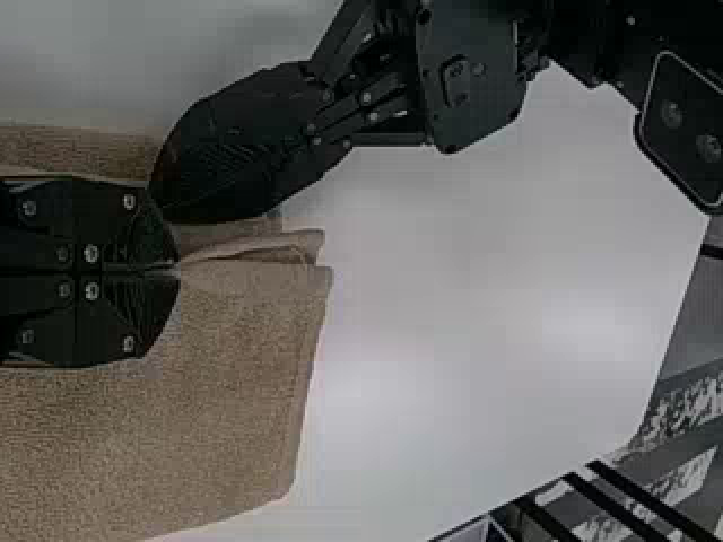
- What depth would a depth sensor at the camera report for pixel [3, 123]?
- It's about 20.8 cm away.
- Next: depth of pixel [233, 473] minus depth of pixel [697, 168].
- About 15.0 cm further away.
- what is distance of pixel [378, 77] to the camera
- It's 21.0 cm away.
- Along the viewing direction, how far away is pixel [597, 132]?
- Close to 43.7 cm.
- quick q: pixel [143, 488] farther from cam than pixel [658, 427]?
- No.
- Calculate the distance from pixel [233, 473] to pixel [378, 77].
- Approximately 25.7 cm.
